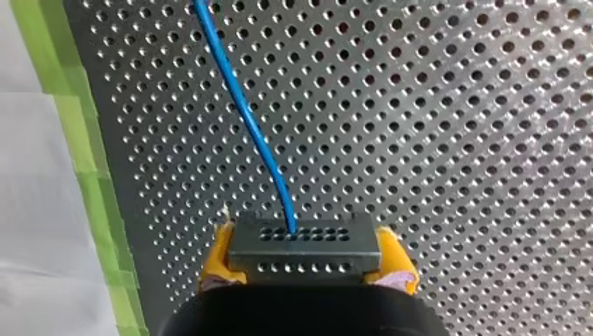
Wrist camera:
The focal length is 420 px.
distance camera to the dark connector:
5 inches
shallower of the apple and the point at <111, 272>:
apple not found
